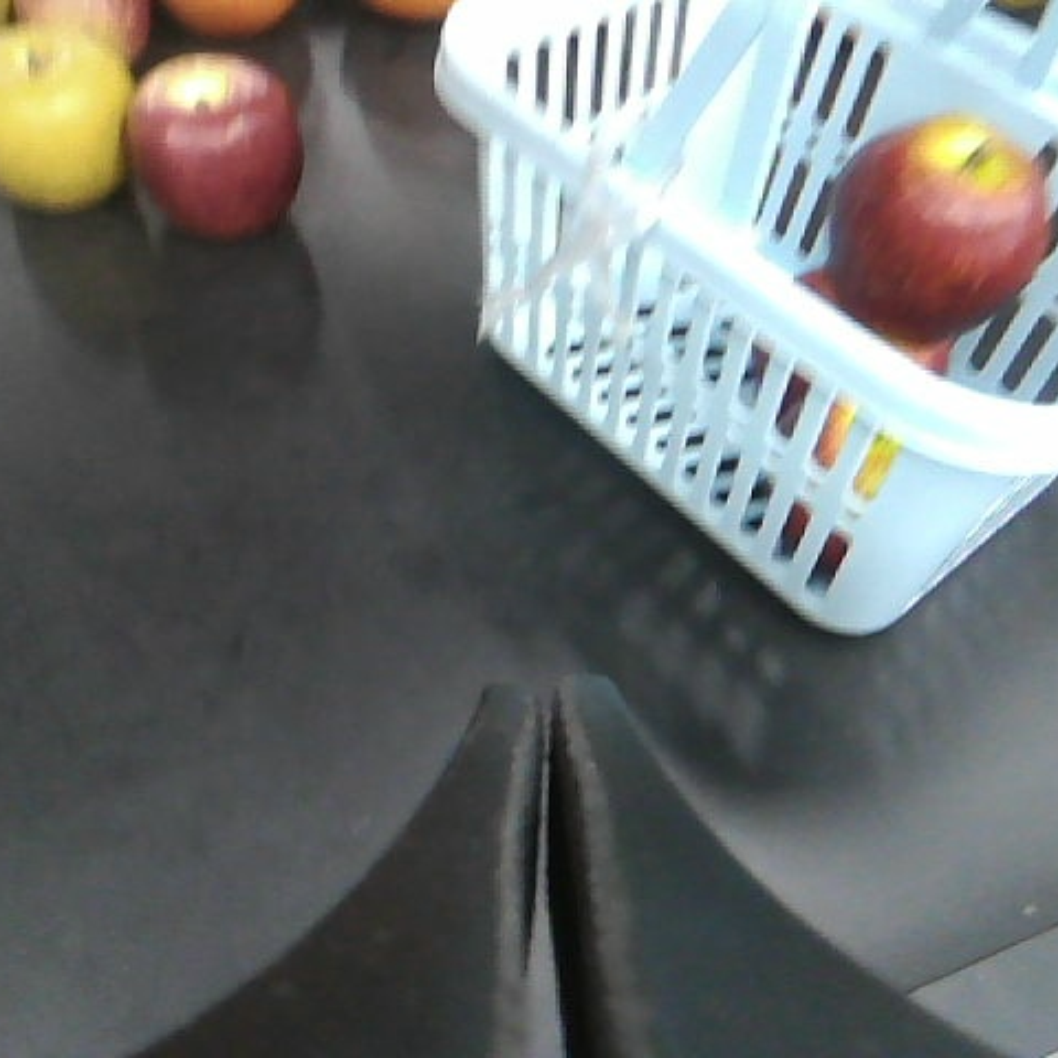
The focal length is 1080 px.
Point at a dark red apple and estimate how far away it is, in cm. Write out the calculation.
Pixel: (937, 221)
Opposite edges: (938, 117), (938, 338)
Size in the image = 338 - 117 = 221 px
Actual size: about 7.5 cm
Depth = focal length * actual size / size in the image = 1080 * 7.5 / 221 = 36.7 cm
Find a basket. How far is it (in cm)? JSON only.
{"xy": [668, 142], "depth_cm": 31.5}
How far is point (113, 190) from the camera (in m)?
0.54
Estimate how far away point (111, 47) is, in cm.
57.1
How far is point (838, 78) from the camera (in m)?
0.47
